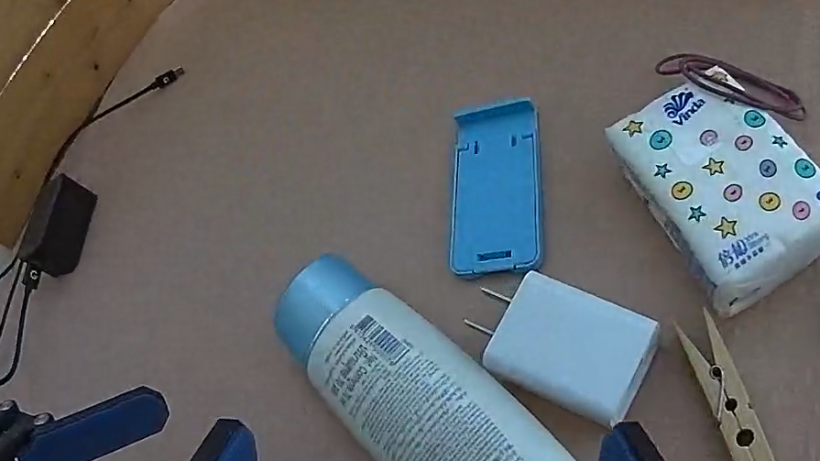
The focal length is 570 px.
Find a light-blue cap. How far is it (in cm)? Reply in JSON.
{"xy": [328, 285], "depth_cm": 20.9}
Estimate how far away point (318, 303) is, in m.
0.206
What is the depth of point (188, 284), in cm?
29.1
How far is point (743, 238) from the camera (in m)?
0.150
